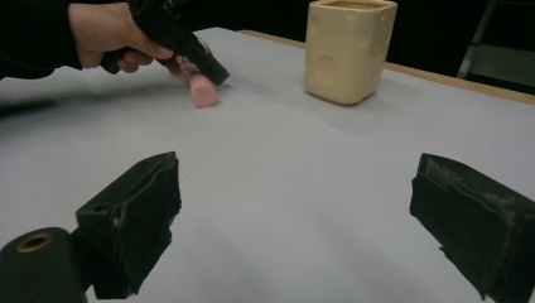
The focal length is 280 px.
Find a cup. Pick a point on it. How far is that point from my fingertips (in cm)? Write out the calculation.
Where the fingertips would meet: at (288, 167), depth ≈ 11.2 cm
Cup: at (350, 24), depth ≈ 28.3 cm
Forward = object depth - fingertip depth = 28.3 - 11.2 = 17.1 cm
Right of the fingertips ≈ 7.7 cm
Down from the fingertips ≈ -13.8 cm
Total distance = √(forward² + right² + down²) = √(17.1² + 7.7² + (-13.8)²) = 23.3 cm
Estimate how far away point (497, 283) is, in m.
0.062
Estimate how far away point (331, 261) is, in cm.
17.1
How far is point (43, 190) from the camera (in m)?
0.227
